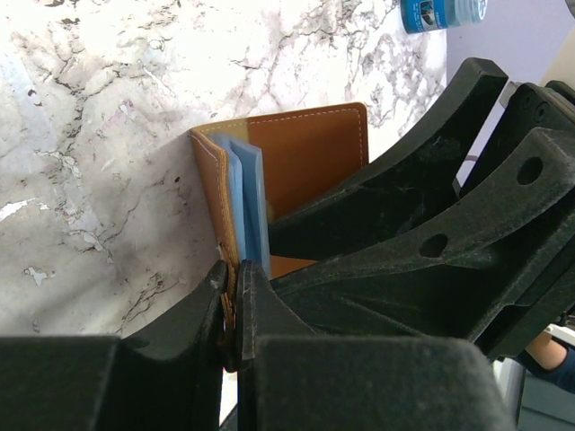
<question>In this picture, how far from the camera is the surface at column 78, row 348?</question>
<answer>~3.1 centimeters</answer>
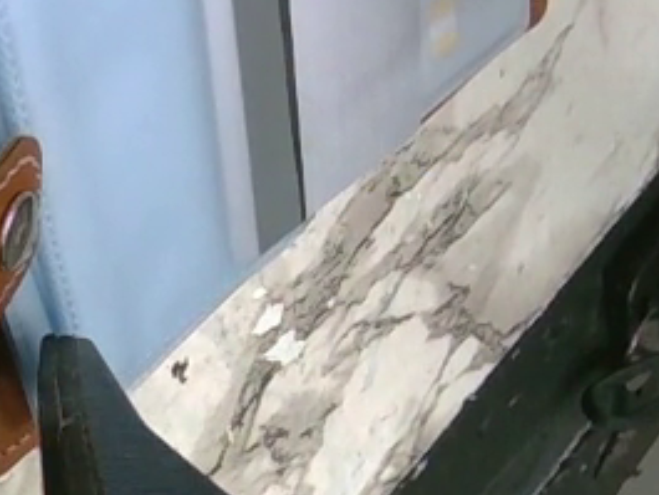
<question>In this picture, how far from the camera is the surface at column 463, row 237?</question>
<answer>~27.1 centimeters</answer>
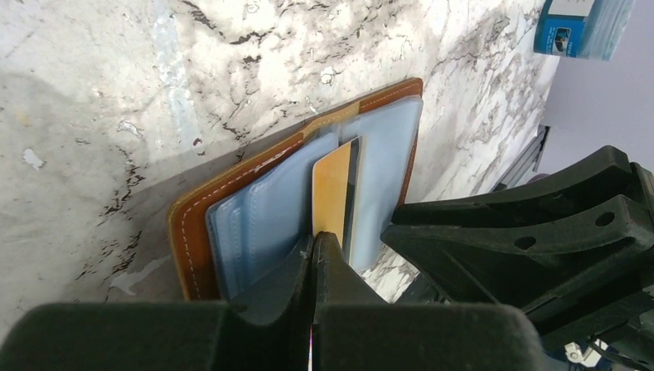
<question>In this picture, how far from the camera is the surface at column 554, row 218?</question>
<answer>~18.7 centimeters</answer>
